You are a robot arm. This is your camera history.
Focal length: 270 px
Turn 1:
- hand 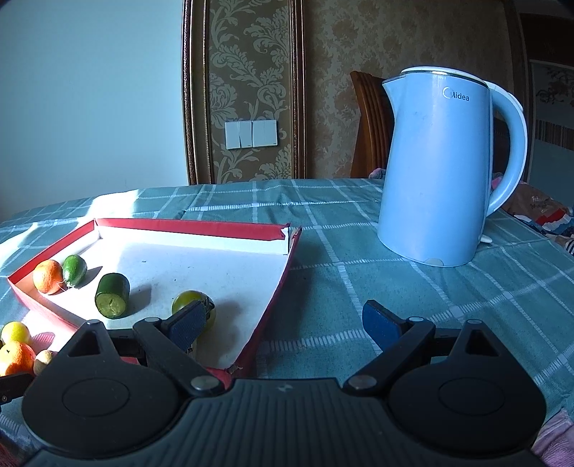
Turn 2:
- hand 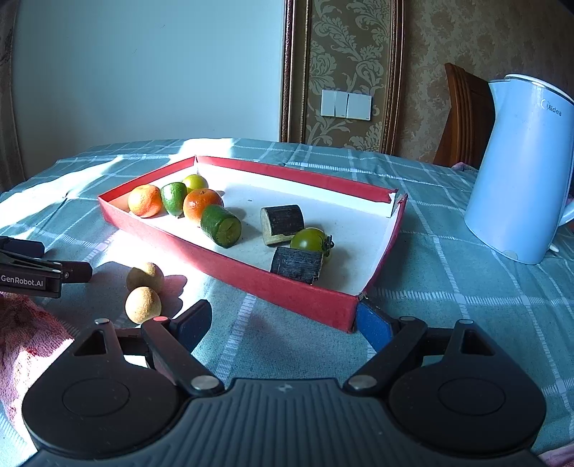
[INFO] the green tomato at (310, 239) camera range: 21.3 cm
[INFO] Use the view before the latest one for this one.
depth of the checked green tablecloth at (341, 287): 25.7 cm
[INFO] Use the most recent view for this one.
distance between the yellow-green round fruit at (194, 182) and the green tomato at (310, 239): 18.2 cm
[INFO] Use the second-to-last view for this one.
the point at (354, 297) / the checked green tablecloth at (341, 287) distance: 1.8 cm
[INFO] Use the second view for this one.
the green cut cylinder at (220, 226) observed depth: 23.9 cm
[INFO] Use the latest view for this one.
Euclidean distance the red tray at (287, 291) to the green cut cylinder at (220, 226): 9.9 cm
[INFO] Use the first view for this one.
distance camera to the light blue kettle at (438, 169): 25.6 cm
